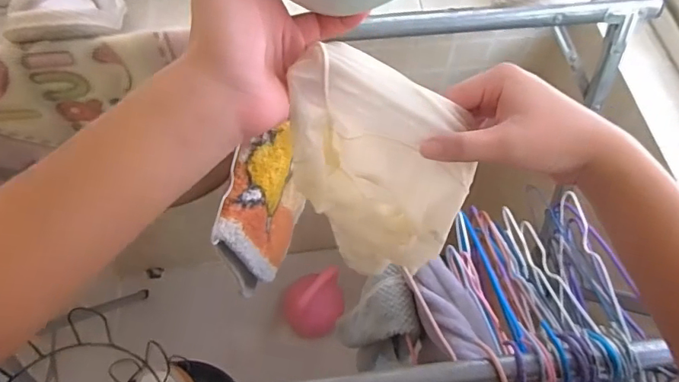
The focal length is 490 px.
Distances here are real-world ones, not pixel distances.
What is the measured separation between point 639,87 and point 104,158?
2.686 ft

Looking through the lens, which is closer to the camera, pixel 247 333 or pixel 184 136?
pixel 184 136

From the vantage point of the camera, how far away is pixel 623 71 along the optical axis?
821 mm

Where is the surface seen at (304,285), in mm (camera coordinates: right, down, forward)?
(-105, 288, 1496)

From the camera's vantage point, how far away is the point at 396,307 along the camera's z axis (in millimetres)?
615

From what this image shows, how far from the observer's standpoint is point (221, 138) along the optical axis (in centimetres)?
29.9

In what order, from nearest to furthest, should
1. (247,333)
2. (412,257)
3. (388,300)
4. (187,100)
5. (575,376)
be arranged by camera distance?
(187,100) < (575,376) < (412,257) < (388,300) < (247,333)

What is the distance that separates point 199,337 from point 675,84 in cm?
159.4

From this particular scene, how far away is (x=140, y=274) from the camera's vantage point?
1.66 m

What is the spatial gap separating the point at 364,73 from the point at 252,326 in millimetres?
1667

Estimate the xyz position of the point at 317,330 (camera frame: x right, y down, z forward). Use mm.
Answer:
(-62, 400, 1410)

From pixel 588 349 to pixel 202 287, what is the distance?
1.51 metres

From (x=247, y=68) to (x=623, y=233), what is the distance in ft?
0.94

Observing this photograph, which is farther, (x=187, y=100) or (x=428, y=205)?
(x=428, y=205)

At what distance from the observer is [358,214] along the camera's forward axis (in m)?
0.45

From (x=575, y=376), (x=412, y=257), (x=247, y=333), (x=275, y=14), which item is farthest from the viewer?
(x=247, y=333)

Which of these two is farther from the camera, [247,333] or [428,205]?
[247,333]

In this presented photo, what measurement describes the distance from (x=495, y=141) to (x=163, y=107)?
0.22 metres

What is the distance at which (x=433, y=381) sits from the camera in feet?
1.34

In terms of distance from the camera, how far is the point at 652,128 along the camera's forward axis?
770mm

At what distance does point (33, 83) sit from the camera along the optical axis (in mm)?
583

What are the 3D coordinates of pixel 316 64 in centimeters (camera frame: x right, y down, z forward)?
(-1.5, -8.1, 31.5)

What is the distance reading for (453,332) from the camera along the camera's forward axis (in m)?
0.53
